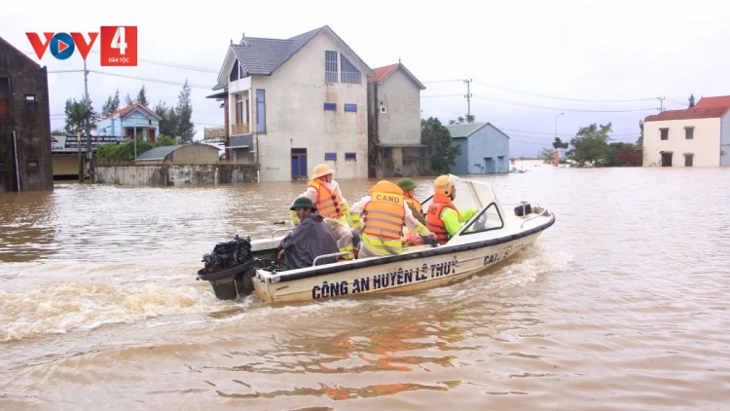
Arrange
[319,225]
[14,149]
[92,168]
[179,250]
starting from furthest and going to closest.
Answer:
[92,168], [14,149], [179,250], [319,225]

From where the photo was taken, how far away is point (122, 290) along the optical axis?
7.78 m

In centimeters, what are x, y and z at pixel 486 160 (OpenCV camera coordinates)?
(1007, -376, 5272)

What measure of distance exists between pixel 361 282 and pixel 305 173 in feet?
111

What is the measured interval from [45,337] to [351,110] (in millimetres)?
37717

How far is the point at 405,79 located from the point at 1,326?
41.9 m

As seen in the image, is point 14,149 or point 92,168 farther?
point 92,168

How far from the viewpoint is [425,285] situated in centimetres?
827

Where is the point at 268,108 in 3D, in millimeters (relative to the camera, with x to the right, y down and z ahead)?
(-6080, -6080, 39812)

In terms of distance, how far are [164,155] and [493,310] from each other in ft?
122

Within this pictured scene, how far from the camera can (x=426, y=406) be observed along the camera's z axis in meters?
4.50

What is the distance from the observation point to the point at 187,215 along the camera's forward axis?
1794cm

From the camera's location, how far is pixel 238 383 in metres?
4.95

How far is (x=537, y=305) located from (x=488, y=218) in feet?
7.55

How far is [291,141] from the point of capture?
4053cm

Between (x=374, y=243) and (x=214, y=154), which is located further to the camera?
(x=214, y=154)

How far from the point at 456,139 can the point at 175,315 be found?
46.5 m

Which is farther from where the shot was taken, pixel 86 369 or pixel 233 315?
pixel 233 315

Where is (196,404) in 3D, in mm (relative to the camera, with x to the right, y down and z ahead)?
(-1212, 1428, 4551)

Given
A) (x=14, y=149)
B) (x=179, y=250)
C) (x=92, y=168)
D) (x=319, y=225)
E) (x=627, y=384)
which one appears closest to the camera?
(x=627, y=384)

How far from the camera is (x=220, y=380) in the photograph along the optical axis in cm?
501

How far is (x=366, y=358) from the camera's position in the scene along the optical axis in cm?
549

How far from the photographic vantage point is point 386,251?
313 inches
